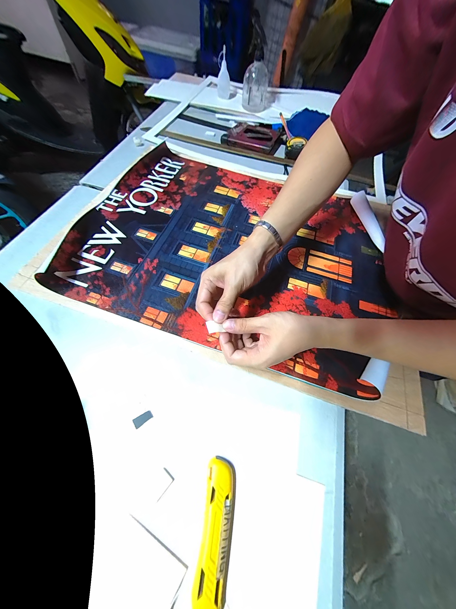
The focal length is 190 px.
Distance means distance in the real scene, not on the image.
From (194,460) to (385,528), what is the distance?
1.11 m

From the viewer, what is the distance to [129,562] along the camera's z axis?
21.9cm

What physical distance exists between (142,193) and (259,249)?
38.5cm

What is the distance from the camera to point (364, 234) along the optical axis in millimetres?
460

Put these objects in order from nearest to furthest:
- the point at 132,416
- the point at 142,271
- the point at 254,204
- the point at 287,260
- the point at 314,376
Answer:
the point at 132,416 → the point at 314,376 → the point at 142,271 → the point at 287,260 → the point at 254,204

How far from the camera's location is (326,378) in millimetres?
314

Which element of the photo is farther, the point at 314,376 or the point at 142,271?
the point at 142,271

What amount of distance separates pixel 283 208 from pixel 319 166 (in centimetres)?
8.2

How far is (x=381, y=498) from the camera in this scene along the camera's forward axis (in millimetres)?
824

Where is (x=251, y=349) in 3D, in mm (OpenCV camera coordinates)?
(31, 59, 255)

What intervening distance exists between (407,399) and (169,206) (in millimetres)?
601

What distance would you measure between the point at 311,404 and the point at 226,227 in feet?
1.28

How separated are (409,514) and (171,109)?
1858 millimetres

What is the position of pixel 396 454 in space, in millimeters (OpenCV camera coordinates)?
(796, 707, 909)

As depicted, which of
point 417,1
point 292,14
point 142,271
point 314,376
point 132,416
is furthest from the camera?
point 292,14

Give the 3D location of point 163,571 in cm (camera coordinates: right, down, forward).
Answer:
(-7.2, 29.7, 21.4)

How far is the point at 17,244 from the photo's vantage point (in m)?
0.40

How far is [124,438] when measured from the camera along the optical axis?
267 millimetres

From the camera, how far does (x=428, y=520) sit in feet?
2.67

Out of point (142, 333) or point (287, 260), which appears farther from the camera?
point (287, 260)

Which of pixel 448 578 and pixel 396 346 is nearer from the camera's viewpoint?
pixel 396 346

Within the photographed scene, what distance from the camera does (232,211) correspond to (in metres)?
0.47

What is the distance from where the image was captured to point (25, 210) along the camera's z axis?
935 millimetres
